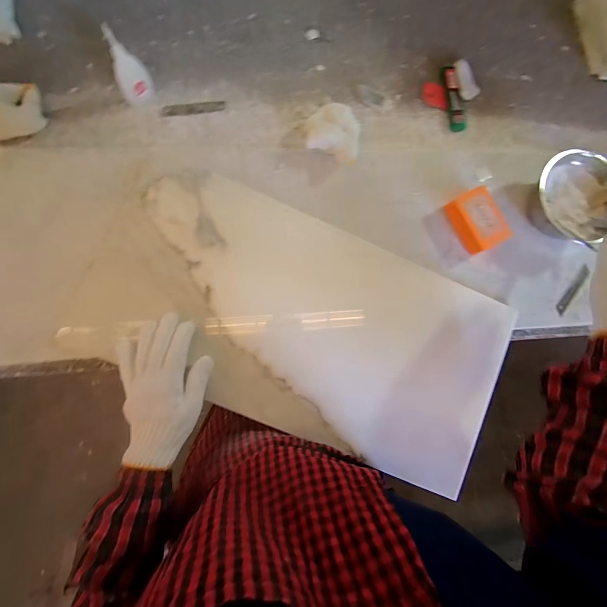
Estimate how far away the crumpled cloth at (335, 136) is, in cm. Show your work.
Opposite edges: (339, 102), (339, 161)
Physical size across the line of sight ≈ 9.3 cm
Size in pixels = 161 − 102 = 59 px
Focal length ≈ 280 px
Depth = focal length × physical size / size in pixels = 280 × 9.3 / 59 = 44.1 cm
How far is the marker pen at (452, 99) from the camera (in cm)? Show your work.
Opposite edges: (448, 65), (459, 132)
Physical size across the line of sight ≈ 11.6 cm
Size in pixels = √((459 − 448)² + (132 − 65)²) = 68 px
Depth = focal length × physical size / size in pixels = 280 × 11.6 / 68 = 47.8 cm
